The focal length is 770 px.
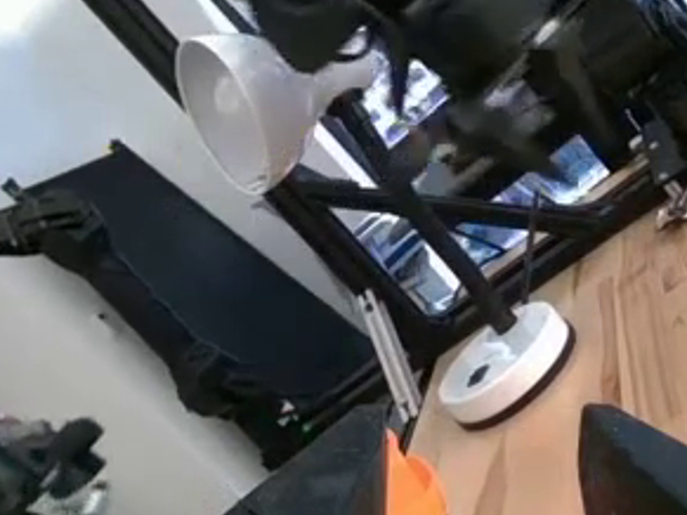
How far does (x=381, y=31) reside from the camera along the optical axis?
0.470 meters

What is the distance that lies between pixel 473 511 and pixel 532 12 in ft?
1.100

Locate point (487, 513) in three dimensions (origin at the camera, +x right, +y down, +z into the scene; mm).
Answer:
(99, 176, 514)

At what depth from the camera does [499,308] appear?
2.299ft

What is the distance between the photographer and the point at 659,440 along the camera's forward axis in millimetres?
87

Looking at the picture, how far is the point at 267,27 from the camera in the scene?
1.445 ft

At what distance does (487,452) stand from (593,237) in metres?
0.291

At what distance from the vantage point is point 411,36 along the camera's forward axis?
469mm

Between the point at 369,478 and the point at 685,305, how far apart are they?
497 millimetres

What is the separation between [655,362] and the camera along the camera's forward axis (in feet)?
1.601

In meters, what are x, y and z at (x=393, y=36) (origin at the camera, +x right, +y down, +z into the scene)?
(0.031, -0.131, 0.471)

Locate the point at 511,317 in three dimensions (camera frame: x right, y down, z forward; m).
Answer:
(0.156, 0.056, 0.704)

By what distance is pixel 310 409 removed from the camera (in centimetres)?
112.3

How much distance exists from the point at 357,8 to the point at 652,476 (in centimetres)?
39.9

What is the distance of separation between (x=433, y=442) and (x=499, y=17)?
1.268 feet

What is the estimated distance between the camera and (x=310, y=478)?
0.081 metres

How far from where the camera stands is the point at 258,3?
43.9 centimetres
